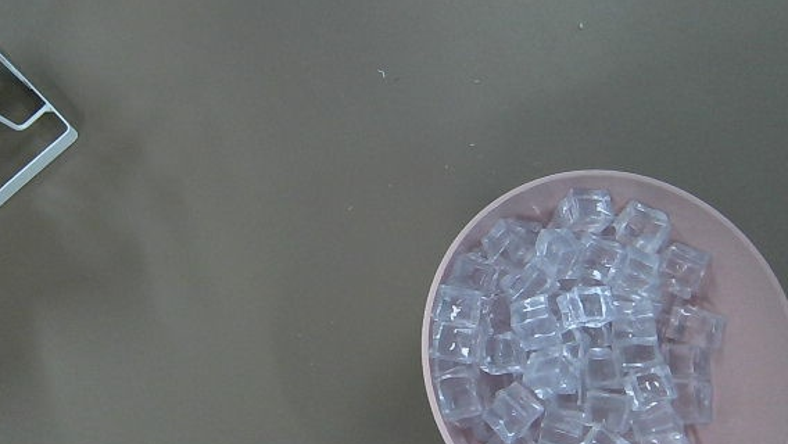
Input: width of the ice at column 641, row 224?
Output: around 1.2 inches
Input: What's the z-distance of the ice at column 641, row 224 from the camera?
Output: around 14.6 inches
